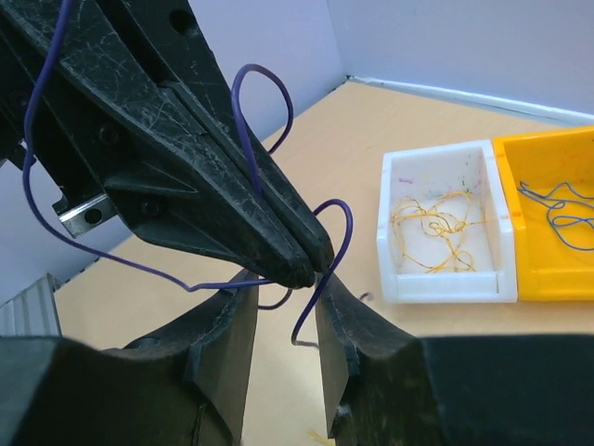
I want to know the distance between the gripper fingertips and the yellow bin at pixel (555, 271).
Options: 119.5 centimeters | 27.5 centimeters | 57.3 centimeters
27.5 centimeters
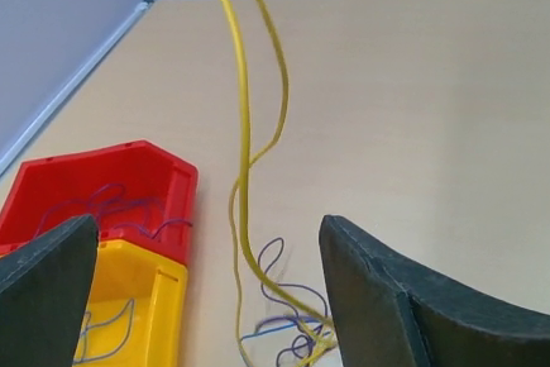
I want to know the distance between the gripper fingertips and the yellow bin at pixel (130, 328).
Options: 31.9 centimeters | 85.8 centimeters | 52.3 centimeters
31.9 centimeters
